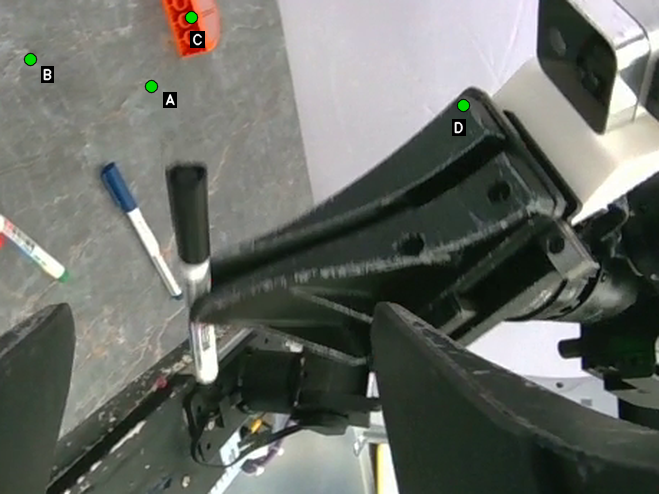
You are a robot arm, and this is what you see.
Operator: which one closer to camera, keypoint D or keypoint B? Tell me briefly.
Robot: Keypoint D is the nearer one.
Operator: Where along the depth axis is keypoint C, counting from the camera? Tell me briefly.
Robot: Approximately 55.0 cm.
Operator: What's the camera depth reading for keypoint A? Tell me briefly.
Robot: Estimated at 52.8 cm.
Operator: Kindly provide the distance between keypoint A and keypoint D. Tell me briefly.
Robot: 37.4 cm
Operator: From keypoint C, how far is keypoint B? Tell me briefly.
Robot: The distance is about 18.4 cm.
